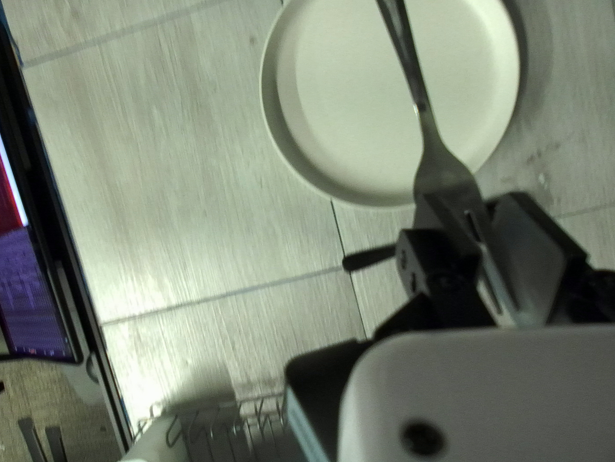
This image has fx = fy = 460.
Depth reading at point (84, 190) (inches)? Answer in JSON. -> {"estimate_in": 19.9}
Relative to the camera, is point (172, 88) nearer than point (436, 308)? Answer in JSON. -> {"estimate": false}
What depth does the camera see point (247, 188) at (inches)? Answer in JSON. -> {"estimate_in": 19.4}
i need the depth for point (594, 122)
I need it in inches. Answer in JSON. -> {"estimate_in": 18.0}
